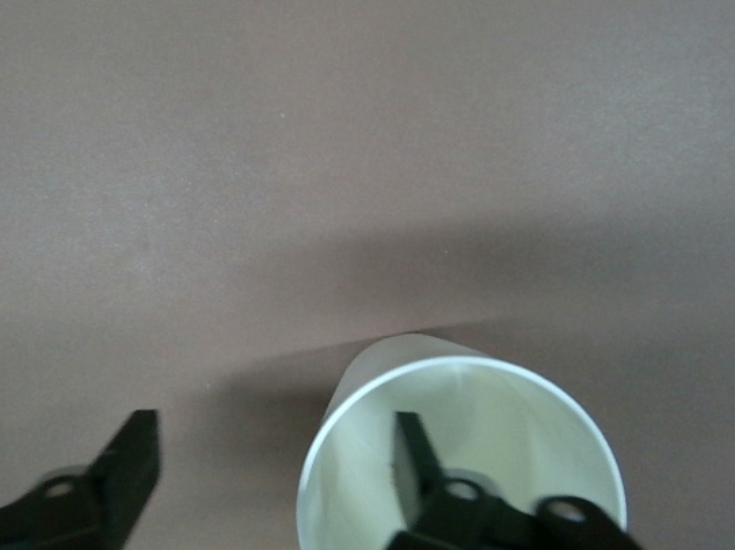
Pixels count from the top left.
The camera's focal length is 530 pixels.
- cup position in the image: [507, 443]
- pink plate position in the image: no pink plate visible
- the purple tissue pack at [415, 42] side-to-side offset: no purple tissue pack visible
